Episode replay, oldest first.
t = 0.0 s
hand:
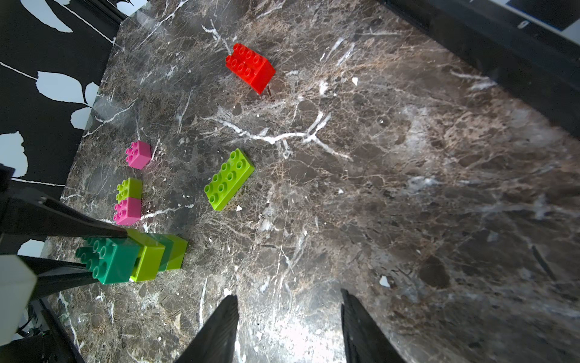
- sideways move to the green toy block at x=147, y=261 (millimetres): left by 137
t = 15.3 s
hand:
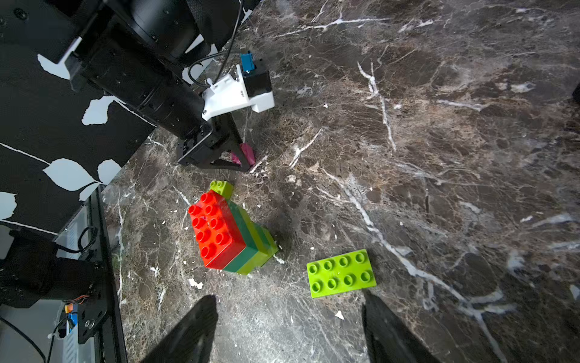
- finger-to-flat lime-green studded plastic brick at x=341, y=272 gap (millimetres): 121
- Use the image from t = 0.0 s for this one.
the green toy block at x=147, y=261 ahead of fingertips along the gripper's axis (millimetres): 82
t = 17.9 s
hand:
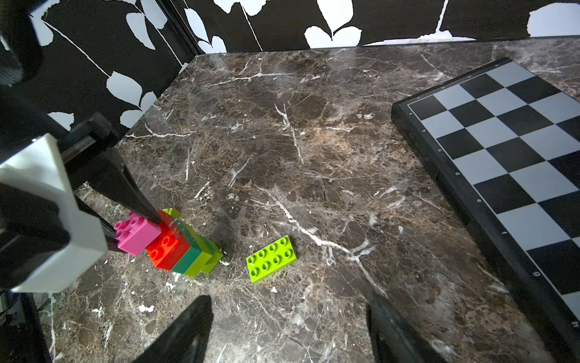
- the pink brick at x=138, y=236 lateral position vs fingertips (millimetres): left by 146
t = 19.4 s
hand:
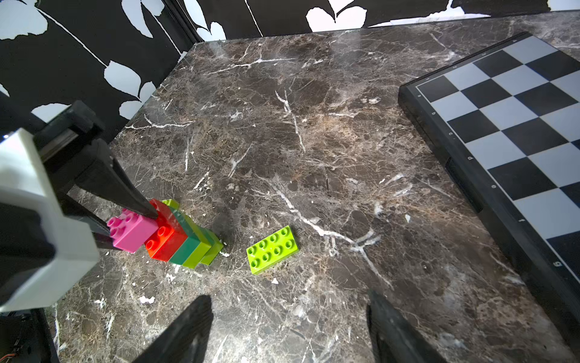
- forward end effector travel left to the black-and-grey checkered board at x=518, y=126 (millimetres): 139
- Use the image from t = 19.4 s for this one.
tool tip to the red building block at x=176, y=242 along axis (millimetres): 100
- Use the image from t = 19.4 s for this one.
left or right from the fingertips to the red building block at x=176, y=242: left
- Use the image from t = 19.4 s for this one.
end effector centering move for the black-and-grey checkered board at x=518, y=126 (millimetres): right by 221, then up by 49
